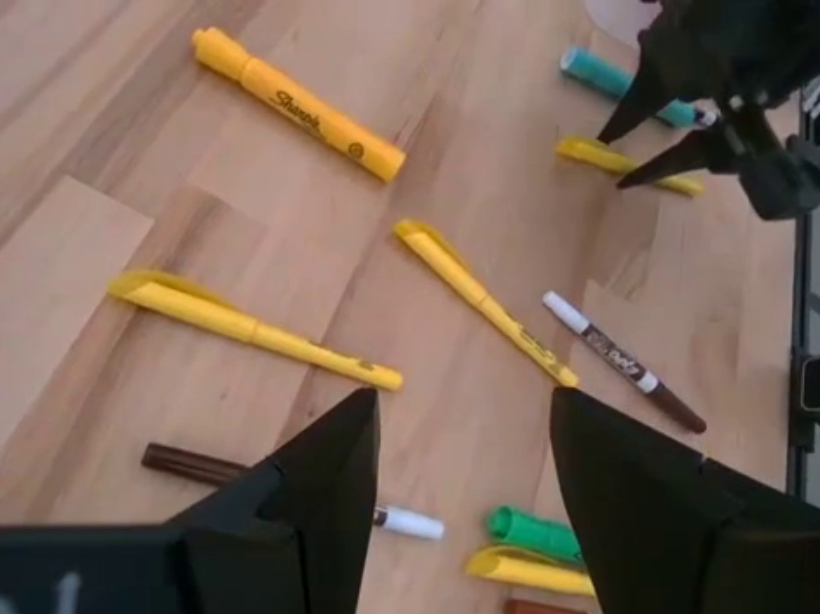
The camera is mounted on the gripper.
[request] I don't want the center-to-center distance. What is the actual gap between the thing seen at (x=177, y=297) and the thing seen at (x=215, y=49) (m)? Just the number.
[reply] 0.099
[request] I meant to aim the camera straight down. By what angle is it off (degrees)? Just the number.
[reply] 31
